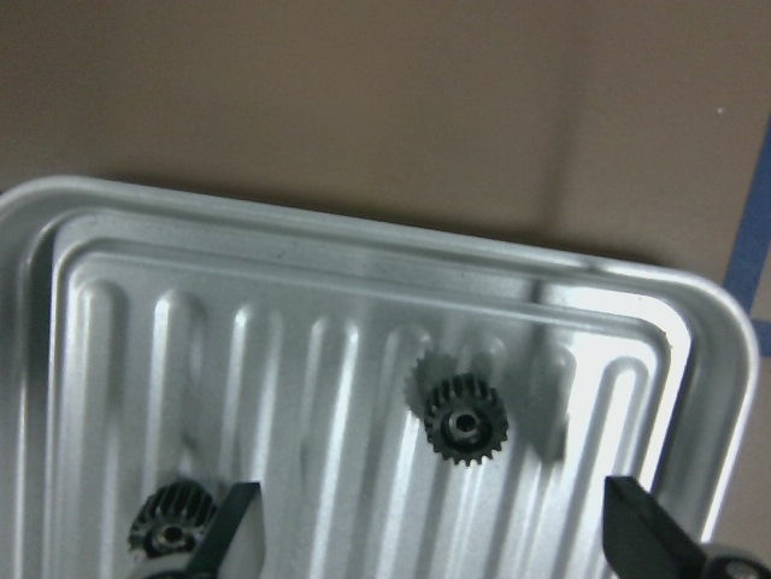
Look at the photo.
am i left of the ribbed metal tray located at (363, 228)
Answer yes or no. no
